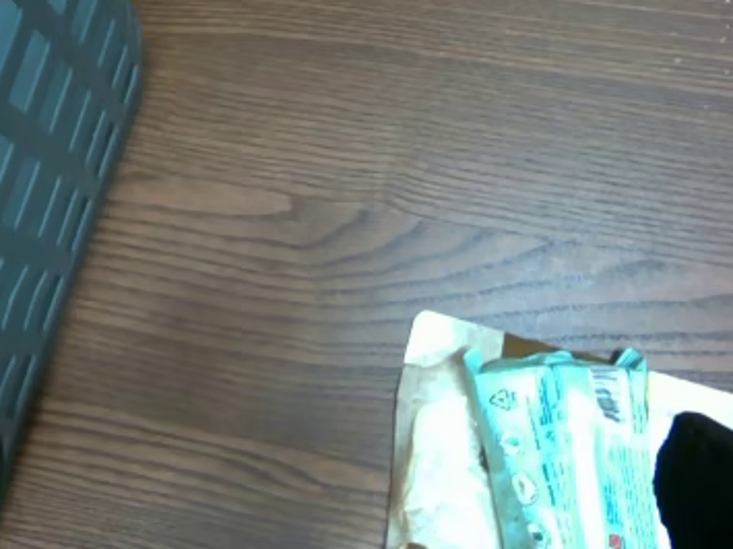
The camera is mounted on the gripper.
1. tcp to the green packet at (x=562, y=405) along the approach axis, how far
14.9 centimetres
2. Camera view: the green packet at (x=562, y=405) left or right of the gripper?
Right
